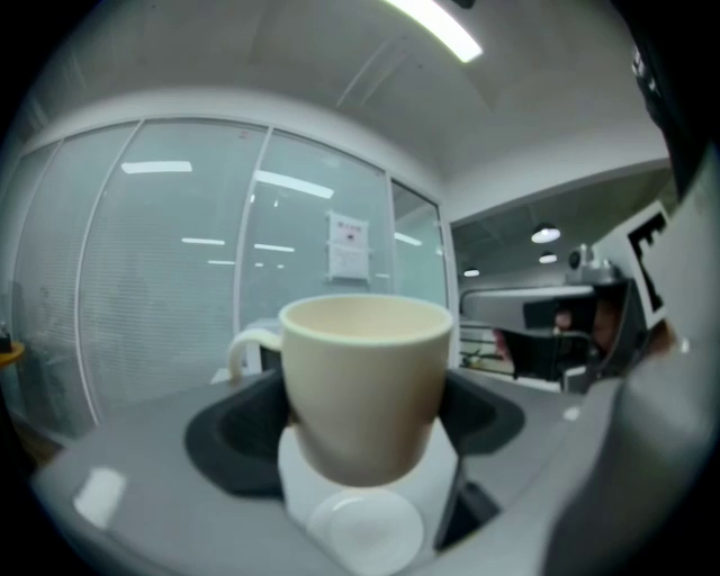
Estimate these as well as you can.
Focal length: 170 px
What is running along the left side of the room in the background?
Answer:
It is a glass partition wall with pale vertical frames.
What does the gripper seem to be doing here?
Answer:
Holding or moving a mug
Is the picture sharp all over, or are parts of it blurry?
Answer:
Parts are blurry
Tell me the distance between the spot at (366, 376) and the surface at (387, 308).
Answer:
0.063 meters
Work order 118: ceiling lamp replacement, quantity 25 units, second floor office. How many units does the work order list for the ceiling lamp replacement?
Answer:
The work order lists 25 units.
